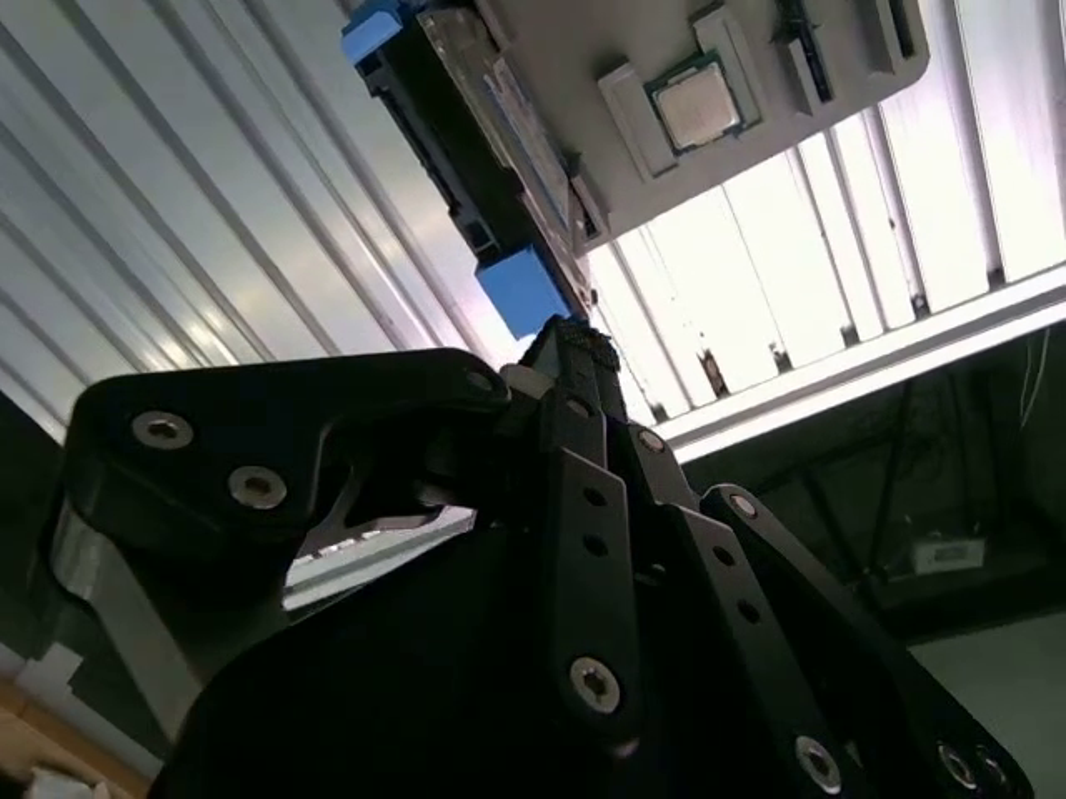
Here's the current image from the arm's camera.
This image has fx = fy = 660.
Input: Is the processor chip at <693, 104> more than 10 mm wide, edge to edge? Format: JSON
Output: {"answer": true}
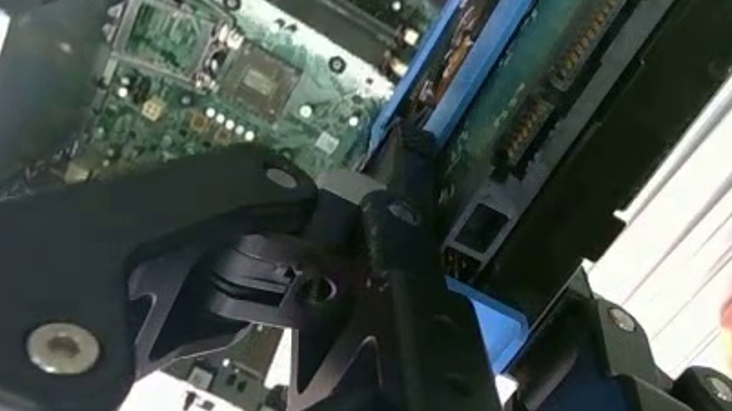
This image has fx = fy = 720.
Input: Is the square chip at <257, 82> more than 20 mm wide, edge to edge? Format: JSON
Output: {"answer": true}
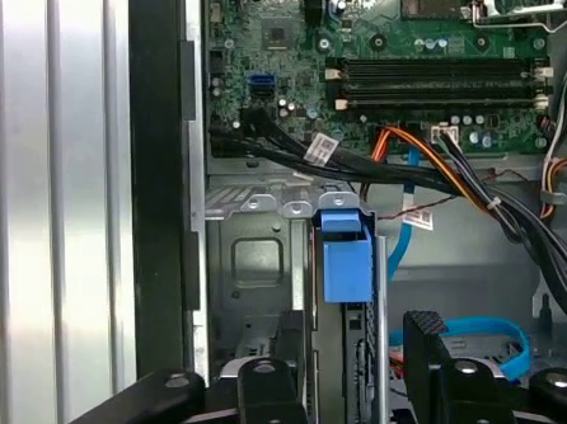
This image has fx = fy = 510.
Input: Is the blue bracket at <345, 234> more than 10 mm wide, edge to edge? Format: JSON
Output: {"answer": true}
